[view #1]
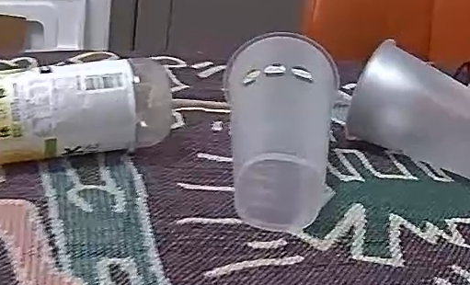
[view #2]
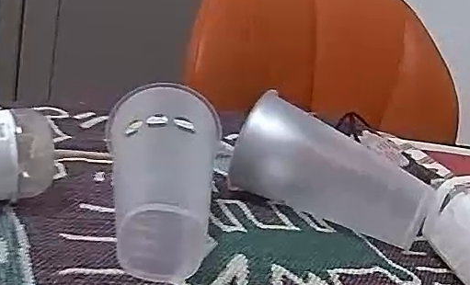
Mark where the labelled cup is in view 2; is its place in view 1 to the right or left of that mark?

right

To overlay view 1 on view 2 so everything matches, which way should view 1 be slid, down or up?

down

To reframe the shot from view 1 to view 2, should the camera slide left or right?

right

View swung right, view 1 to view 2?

yes

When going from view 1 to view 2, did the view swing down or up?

up

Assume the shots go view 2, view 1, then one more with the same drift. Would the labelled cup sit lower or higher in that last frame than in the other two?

higher

